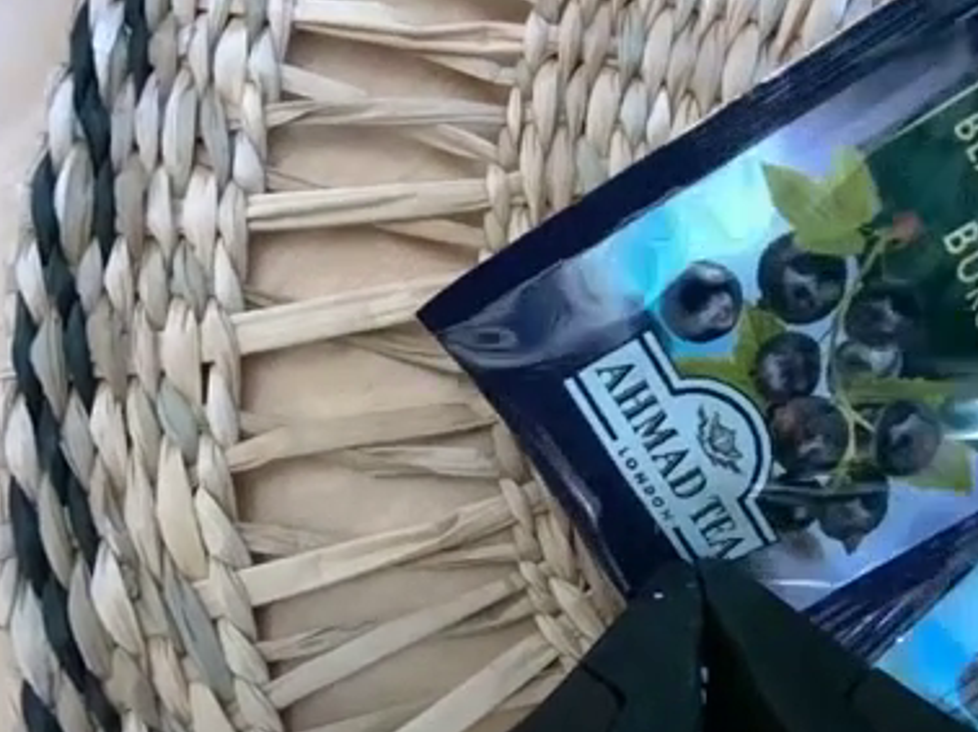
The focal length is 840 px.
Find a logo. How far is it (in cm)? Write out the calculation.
Position in the image: (676, 422)
Edge pixels: (623, 345), (758, 547)
Size in the image = sqrt((758 - 623)^2 + (547 - 345)^2) = 243 px
Real size: about 3.0 cm
Distance = focal length * real size / size in the image = 840 * 3.0 / 243 = 10.4 cm
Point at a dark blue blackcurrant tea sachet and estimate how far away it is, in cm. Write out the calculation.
Position in the image: (723, 340)
Edge pixels: (714, 116), (969, 515)
Size in the image = sqrt((969 - 714)^2 + (515 - 116)^2) = 474 px
Real size: about 5.7 cm
Distance = focal length * real size / size in the image = 840 * 5.7 / 474 = 10.1 cm
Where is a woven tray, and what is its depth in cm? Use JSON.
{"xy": [304, 596], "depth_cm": 10.9}
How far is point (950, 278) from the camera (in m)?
0.097
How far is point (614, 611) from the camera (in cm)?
10.9
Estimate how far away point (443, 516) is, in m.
0.112
